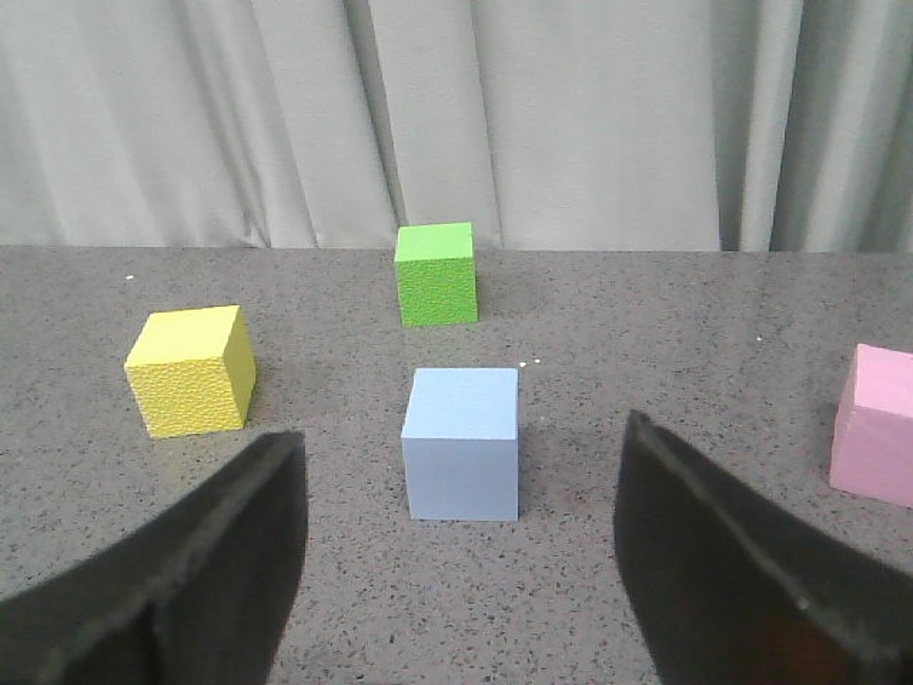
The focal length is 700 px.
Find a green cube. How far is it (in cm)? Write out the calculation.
Position in the image: (435, 270)
Opposite edges: (432, 224), (438, 325)
Span in pixels = sqrt((438 - 432)^2 + (325 - 224)^2) = 101 px
True span ≈ 8.3 cm
Distance = focal length * true span / span in pixels = 700 * 8.3 / 101 = 57.5 cm
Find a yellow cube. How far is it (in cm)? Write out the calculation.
Position in the image: (193, 371)
Opposite edges: (127, 379), (256, 364)
Span in pixels = sqrt((256 - 127)^2 + (379 - 364)^2) = 130 px
True span ≈ 8.7 cm
Distance = focal length * true span / span in pixels = 700 * 8.7 / 130 = 46.8 cm
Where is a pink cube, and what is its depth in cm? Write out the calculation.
Position in the image: (873, 425)
Opposite edges: (870, 346), (870, 497)
Span in pixels = 497 - 346 = 151 px
True span ≈ 8.2 cm
Distance = focal length * true span / span in pixels = 700 * 8.2 / 151 = 38.0 cm
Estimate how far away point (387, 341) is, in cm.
54.3
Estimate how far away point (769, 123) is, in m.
0.578
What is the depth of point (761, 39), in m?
0.552
